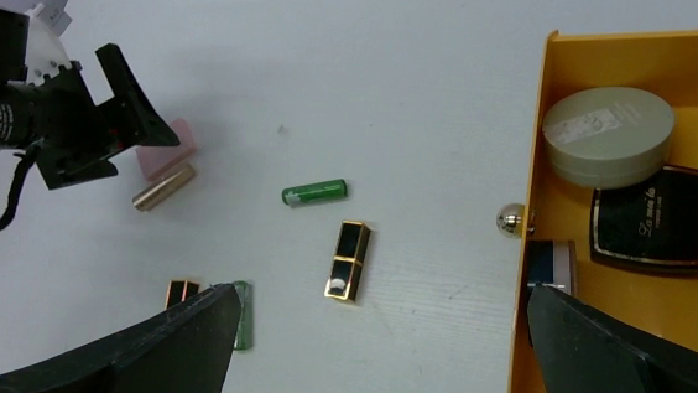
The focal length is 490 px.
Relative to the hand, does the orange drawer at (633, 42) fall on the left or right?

Pretty sure it's right.

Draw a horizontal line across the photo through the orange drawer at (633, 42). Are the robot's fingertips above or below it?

The robot's fingertips appear below the orange drawer at (633, 42) in the photo.

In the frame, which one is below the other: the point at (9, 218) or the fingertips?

The fingertips appear below the point at (9, 218) in the frame.

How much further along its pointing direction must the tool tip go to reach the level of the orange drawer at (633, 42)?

18.5 centimeters along the approach axis.

